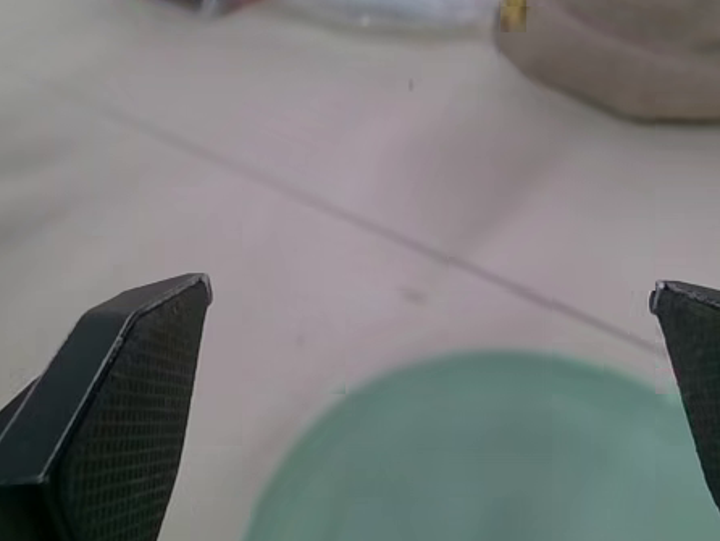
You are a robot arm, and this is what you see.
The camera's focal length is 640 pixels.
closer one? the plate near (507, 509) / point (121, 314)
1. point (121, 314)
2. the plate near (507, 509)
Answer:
1
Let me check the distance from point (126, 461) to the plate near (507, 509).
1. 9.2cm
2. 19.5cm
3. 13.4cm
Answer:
2
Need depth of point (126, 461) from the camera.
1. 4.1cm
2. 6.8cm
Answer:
2
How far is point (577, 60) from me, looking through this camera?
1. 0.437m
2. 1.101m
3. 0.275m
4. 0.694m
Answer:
1
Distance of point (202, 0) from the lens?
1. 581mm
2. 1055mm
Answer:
1
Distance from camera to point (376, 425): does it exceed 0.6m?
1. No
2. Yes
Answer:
1
